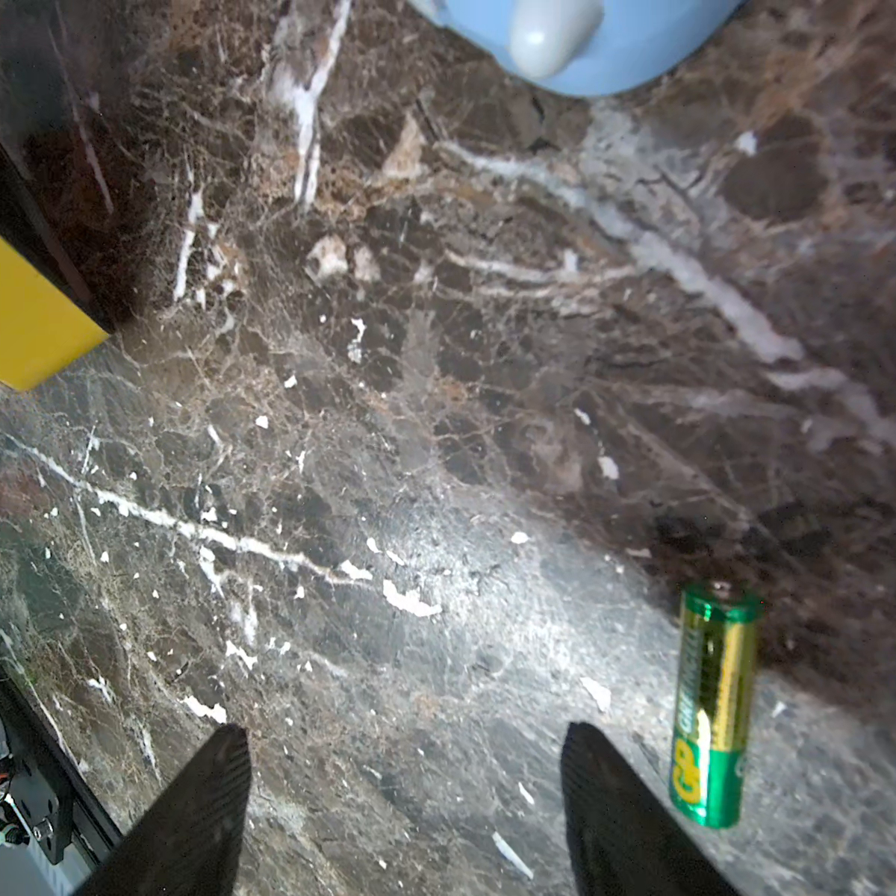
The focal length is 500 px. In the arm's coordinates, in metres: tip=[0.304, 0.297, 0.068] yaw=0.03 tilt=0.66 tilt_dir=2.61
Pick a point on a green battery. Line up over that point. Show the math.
Green battery: pixel (713, 682)
Where the gripper would land: (511, 634)
Error right in the image: about 0.047 m
Error up in the image: about 0.009 m (measured in the arm's xy plane; from this camera angle, the point appears below the landing spot)
Image right, in the arm's axes = (cos(yaw), sin(yaw)) = (cos(0.03), sin(0.03)) = (1.000, 0.030)
Image up, in the arm's axes = (-sin(yaw), cos(yaw)) = (-0.030, 1.000)
Move = error right * image right + error up * image up = 0.047 * (1.000, 0.030) + 0.009 * (-0.030, 1.000) = (0.047, 0.010) m
Target = tip + move = (0.304, 0.297) + (0.047, 0.010) = (0.351, 0.307) m
Length of the move = sqrt(0.047^2 + 0.010^2) = 0.048 m
Lined up before the move (within 0.02 m)? 0.048 >= 0.02, so no
